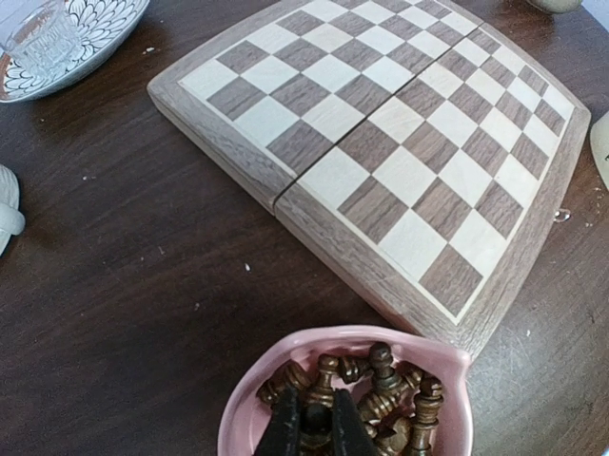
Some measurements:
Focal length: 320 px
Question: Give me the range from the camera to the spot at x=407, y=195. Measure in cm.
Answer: 17.9 cm

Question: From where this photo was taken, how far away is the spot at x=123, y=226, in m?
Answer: 0.193 m

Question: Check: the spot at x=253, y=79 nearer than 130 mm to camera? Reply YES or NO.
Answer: NO

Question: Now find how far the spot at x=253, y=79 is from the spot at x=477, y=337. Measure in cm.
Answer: 21.8 cm

